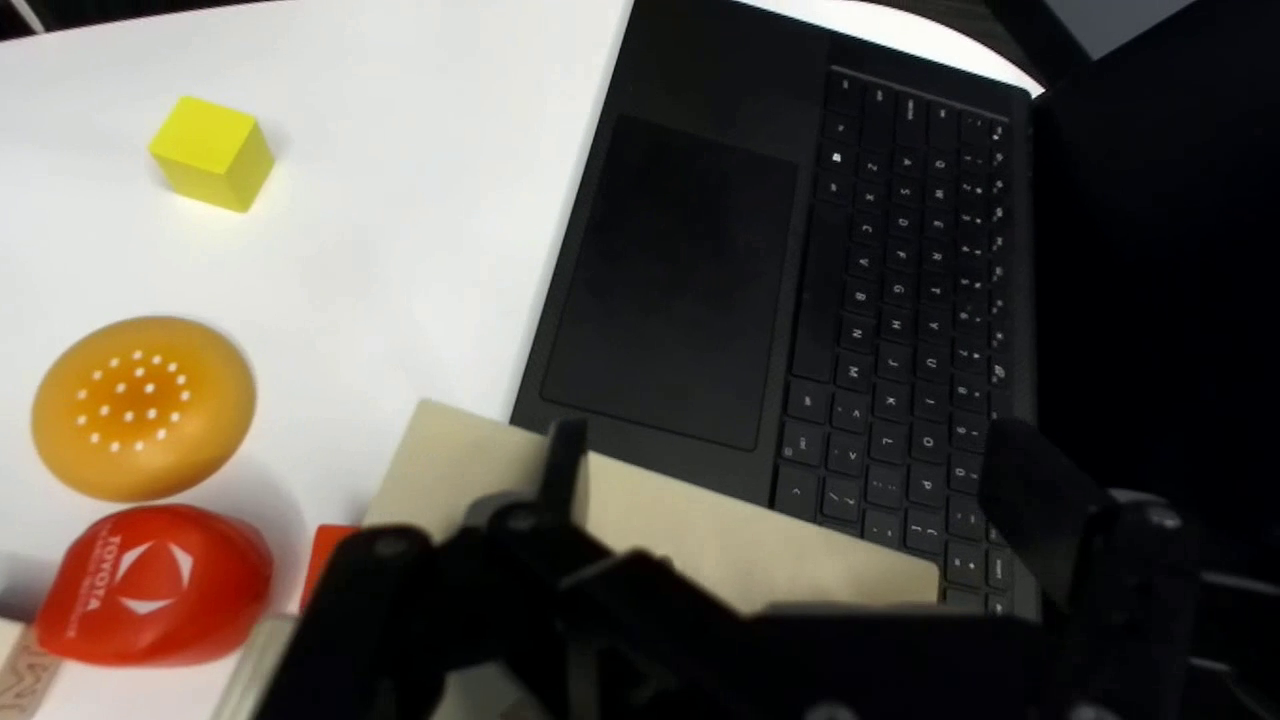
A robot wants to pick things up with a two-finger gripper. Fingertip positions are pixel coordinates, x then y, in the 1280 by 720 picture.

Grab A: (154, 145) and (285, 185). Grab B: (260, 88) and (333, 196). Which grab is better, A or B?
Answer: A

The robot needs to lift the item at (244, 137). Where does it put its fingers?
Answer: [[136, 174], [300, 154]]

